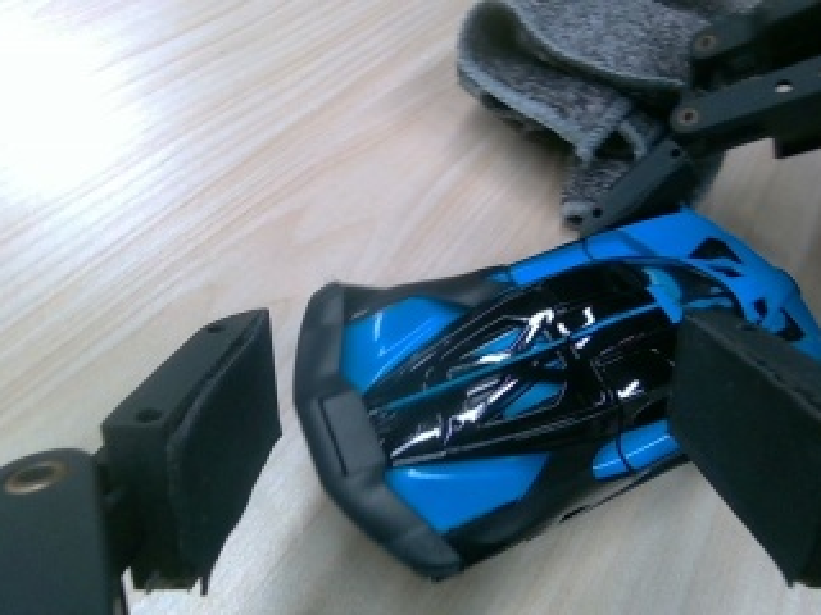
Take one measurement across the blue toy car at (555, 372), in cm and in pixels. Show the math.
Physical size ≈ 5.9 cm
Endpoints: (505, 267), (612, 492)
Size in pixels = √((612 − 505)² + (492 − 267)²) = 249 px
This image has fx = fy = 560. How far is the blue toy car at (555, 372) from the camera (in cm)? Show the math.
Distance from the camera = focal length × physical size ÷ size in pixels = 560 × 5.9 ÷ 249 = 13.3 cm
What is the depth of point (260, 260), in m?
0.176
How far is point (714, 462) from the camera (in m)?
0.079
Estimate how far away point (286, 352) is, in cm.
15.9
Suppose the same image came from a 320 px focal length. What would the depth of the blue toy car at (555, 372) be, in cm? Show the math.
Distance from the camera = focal length × physical size ÷ size in pixels = 320 × 5.9 ÷ 249 = 7.6 cm
